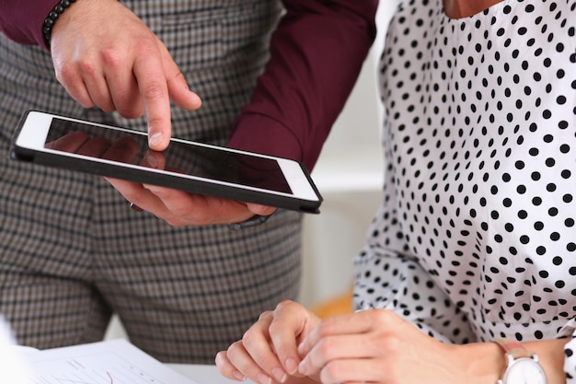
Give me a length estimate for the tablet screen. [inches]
About 7.4 inches
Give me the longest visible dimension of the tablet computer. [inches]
About 9.2 inches
